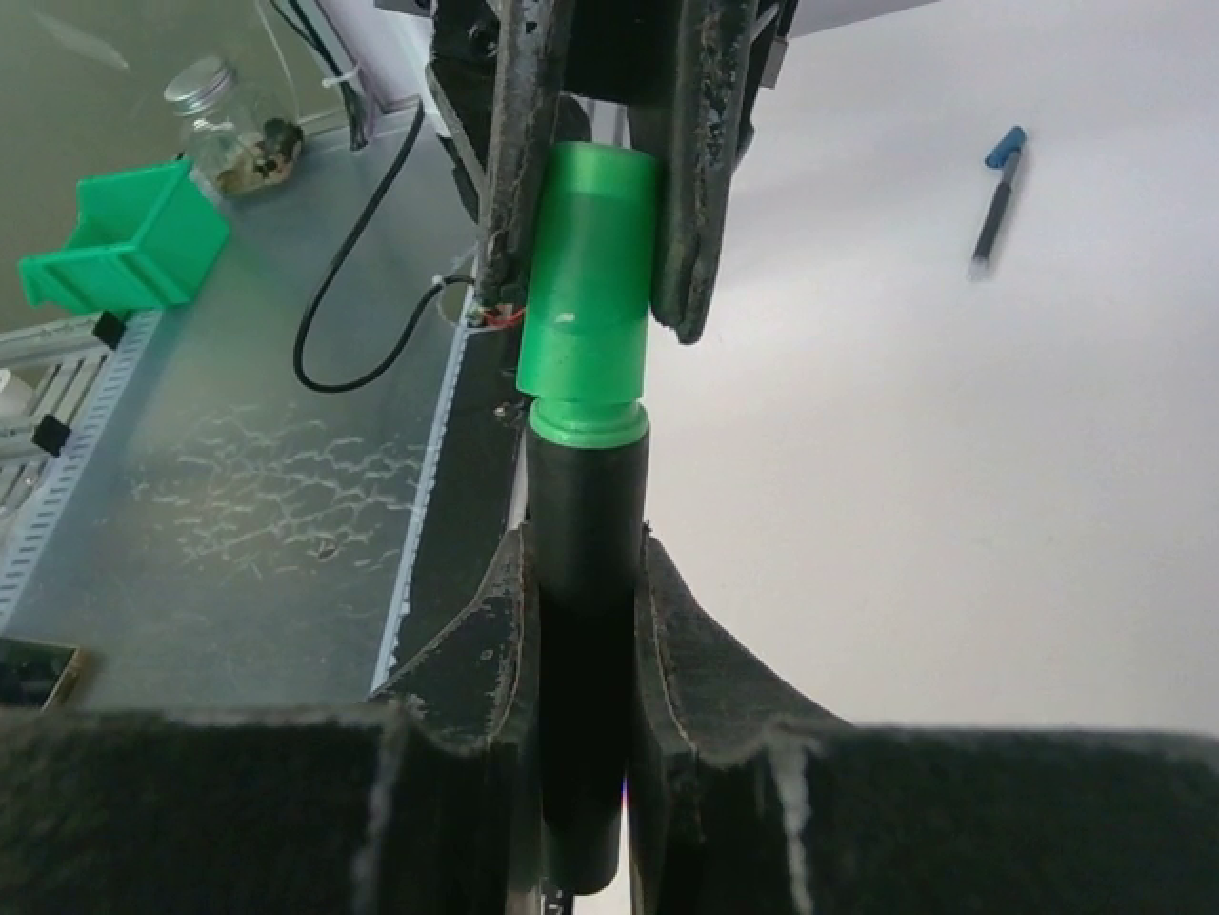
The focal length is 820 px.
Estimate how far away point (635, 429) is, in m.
0.104
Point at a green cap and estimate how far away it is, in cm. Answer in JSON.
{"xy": [579, 372], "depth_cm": 9.9}
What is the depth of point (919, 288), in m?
0.505
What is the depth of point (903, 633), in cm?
39.3
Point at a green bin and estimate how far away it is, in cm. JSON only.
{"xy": [132, 265], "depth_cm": 72.7}
